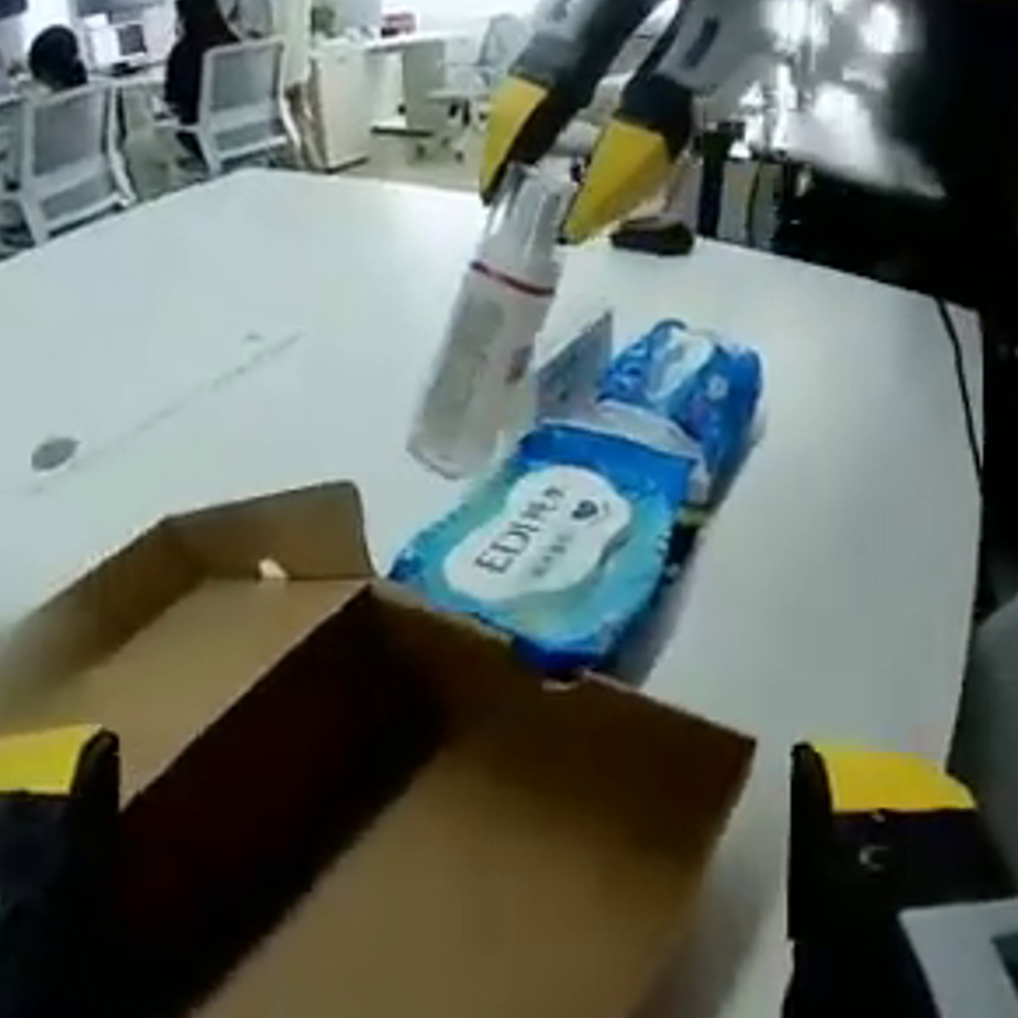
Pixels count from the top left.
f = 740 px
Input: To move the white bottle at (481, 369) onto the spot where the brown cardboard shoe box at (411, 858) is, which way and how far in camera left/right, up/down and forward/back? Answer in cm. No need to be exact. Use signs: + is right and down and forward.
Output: -3, +19, -2
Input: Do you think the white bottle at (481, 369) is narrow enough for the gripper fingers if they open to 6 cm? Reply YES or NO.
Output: YES
